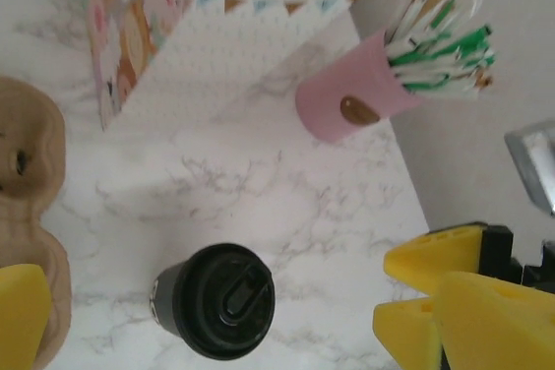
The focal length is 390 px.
The true width of the lid at (227, 290) is 0.08 m.
